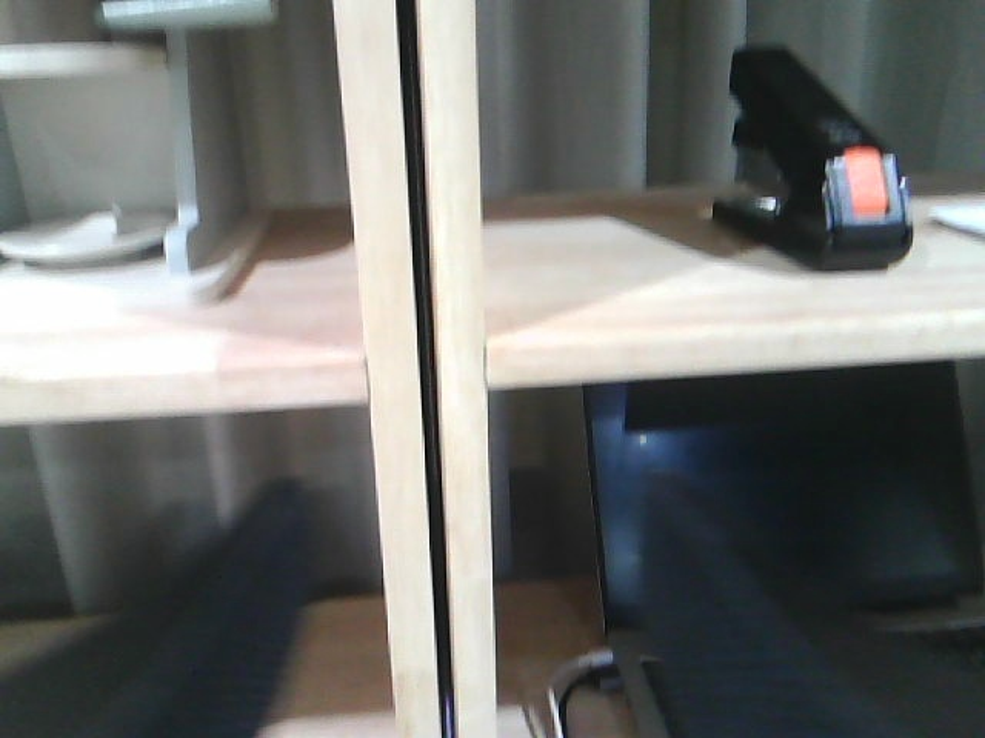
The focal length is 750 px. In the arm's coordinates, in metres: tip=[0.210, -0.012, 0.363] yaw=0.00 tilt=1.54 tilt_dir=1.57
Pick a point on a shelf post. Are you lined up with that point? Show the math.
Shelf post: pixel (414, 369)
Where the gripper would land if lowered straight down: (481, 694)
Error right in the picture ~ -0.019 m
Error up in the picture ~ 0.139 m
Picture right, in the arm's axes = (cos(yaw), sin(yaw)) = (cos(0.00), sin(0.00)) = (1.000, 0.000)
Picture up, in the arm's axes = (-sin(yaw), cos(yaw)) = (0.000, 1.000)
Move = error right * picture right + error up * picture up = -0.019 * (1.000, 0.000) + 0.139 * (0.000, 1.000) = (-0.019, 0.139) m
New position = tip + move = (0.210, -0.012) + (-0.019, 0.139) = (0.191, 0.127) m
Length of the move = sqrt((-0.019)**2 + 0.139**2) = 0.140 m
Lined up (within 0.02 m)? 0.140 >= 0.02, so no
